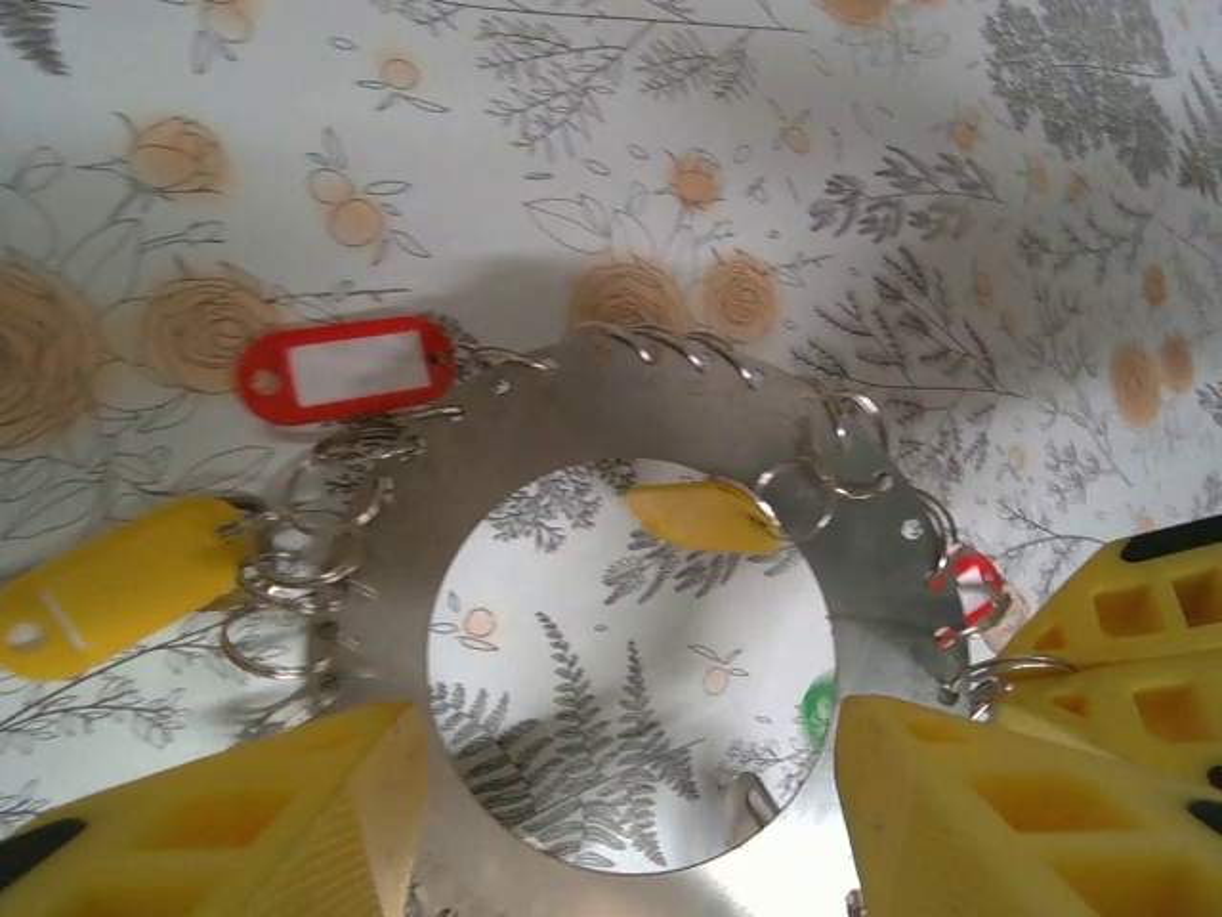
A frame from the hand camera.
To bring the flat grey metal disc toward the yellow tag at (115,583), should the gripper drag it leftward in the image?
yes

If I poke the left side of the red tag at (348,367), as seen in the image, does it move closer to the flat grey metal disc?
yes

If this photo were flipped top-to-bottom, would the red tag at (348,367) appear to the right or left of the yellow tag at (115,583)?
right

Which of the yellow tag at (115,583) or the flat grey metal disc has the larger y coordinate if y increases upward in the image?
the flat grey metal disc

